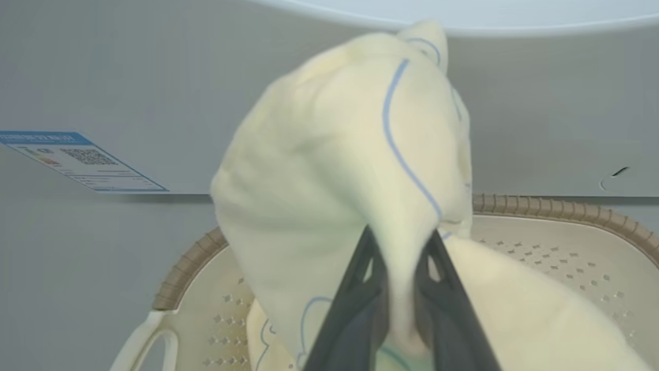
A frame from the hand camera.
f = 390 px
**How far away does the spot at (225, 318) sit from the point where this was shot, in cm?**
23.1 cm

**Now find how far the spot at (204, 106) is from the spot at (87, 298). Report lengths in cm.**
25.0 cm

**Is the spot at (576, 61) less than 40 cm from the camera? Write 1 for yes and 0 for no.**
1

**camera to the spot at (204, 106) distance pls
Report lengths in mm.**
231 mm

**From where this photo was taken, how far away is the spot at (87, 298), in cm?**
37.4 cm

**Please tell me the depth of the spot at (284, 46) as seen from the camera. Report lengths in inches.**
7.0 in

